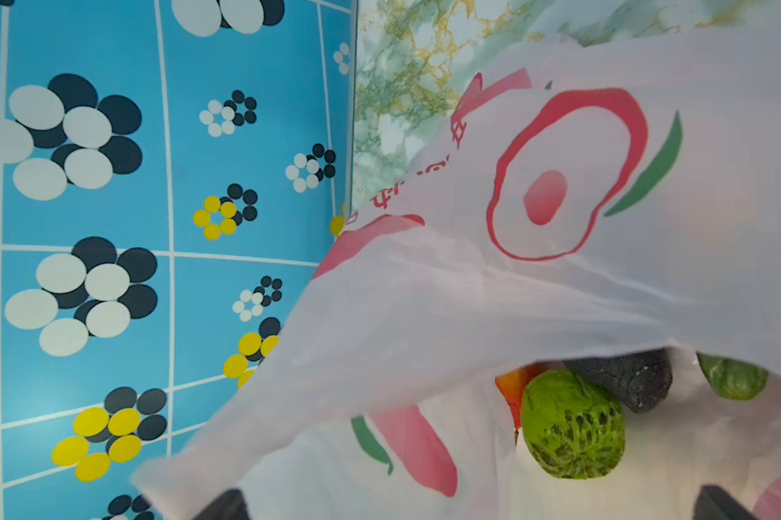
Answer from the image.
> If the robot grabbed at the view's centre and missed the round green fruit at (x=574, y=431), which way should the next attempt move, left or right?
right
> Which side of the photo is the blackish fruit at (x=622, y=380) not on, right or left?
left
